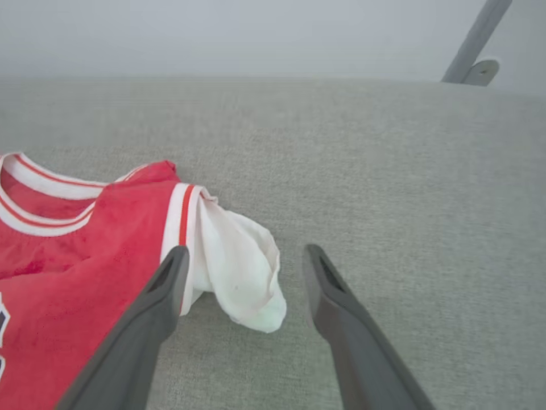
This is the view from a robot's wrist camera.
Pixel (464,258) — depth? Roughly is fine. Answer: Around 8in.
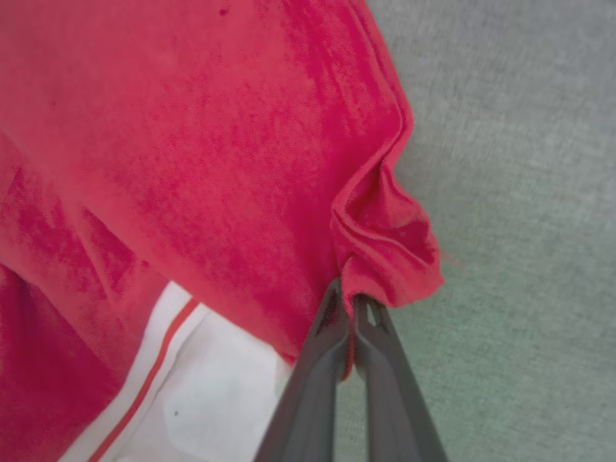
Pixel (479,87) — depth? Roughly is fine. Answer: Around 4in.
